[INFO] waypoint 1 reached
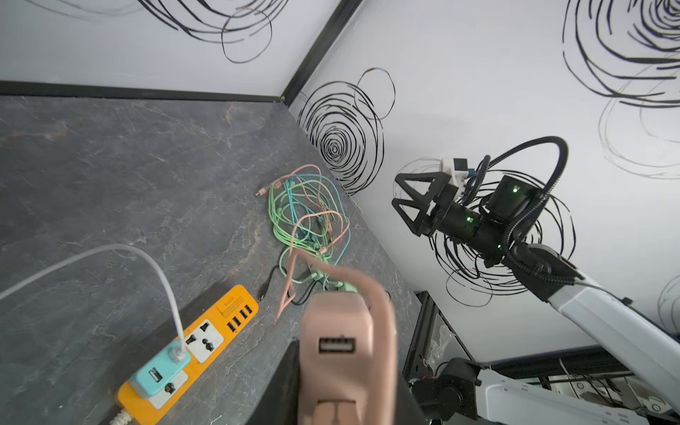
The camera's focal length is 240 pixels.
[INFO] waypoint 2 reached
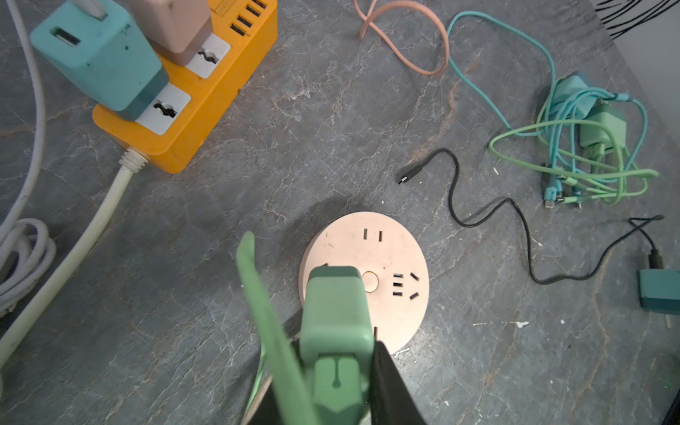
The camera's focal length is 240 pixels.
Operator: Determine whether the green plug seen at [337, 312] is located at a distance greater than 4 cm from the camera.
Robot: yes
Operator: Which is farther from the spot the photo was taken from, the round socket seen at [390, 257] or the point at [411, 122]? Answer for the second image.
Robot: The point at [411, 122] is deeper.
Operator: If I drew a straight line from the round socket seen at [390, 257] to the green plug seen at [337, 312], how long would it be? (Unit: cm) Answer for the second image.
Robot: roughly 10.6 cm
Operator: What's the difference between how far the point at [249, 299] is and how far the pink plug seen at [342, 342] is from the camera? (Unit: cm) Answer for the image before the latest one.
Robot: 27.1 cm more distance.
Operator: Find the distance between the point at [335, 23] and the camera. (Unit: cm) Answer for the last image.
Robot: Its depth is about 24.4 cm.
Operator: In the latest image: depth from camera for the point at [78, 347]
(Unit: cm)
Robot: Depth: 15.2 cm.
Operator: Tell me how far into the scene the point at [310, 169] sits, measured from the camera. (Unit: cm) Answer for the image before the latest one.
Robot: That's 64.9 cm.
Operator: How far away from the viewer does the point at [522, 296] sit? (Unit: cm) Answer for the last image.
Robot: Maybe 24.5 cm.
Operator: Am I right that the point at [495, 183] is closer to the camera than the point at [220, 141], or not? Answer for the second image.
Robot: no
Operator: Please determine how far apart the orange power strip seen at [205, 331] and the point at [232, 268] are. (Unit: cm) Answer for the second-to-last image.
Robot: Somewhere around 10.4 cm.
